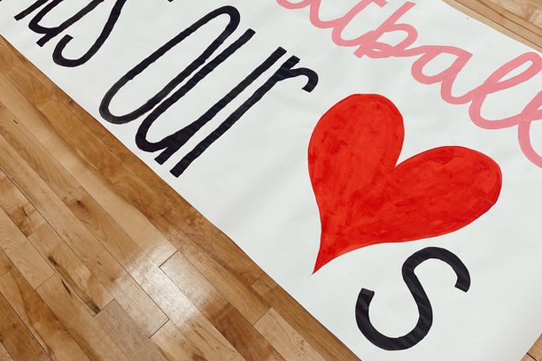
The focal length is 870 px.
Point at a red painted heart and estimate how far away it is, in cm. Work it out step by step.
Position in the image: (388, 184)
Opposite edges: (308, 165), (496, 200)
Size in the image = √((496 − 308)² + (200 − 165)²) = 191 px
True size ≈ 39.5 cm
Distance from the camera = focal length × true size / size in the image = 870 × 39.5 / 191 = 179.9 cm
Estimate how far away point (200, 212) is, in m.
1.84
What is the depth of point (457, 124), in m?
1.87
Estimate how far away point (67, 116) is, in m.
2.06
